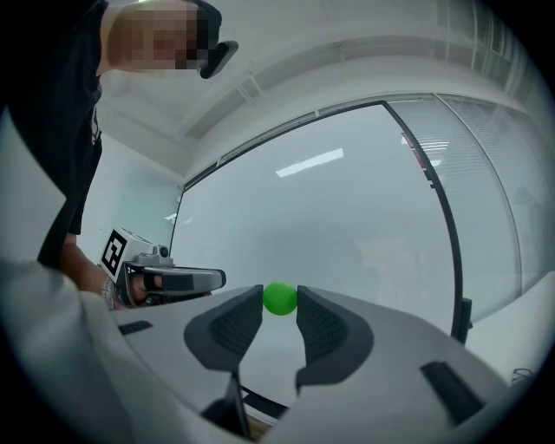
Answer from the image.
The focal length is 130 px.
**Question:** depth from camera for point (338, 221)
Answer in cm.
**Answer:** about 27.0 centimeters

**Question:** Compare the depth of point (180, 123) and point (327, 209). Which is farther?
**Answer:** point (180, 123)

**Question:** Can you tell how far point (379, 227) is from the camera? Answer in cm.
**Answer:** about 22.4 centimeters

